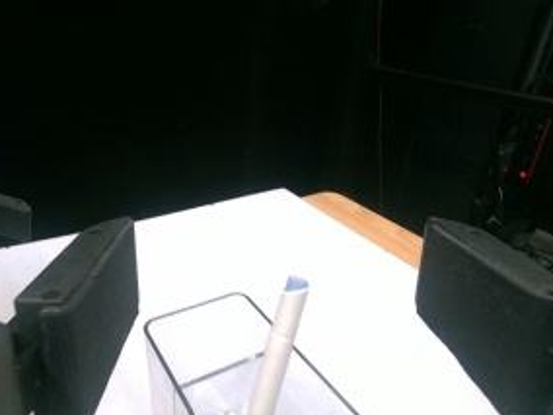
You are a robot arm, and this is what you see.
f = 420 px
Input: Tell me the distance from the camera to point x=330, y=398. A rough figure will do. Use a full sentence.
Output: In this image, the depth of point x=330, y=398 is roughly 186 mm.
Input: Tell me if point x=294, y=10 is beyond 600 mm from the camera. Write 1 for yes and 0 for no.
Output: 1
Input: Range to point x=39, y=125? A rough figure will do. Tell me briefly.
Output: Looking through the camera, point x=39, y=125 is about 904 mm away.
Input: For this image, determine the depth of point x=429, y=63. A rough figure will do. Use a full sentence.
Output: The distance from the camera to point x=429, y=63 comes out to 1536 mm.
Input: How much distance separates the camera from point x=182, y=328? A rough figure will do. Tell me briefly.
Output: The camera is separated from point x=182, y=328 by 221 mm.
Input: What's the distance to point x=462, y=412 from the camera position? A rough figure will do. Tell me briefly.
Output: The distance from the camera to point x=462, y=412 is 310 mm.
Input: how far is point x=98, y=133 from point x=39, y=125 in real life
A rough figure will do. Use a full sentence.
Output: The segment joining point x=39, y=125 and point x=98, y=133 has a length of 136 mm.
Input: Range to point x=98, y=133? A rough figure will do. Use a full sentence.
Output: From where the picture was taken, point x=98, y=133 is about 1001 mm away.
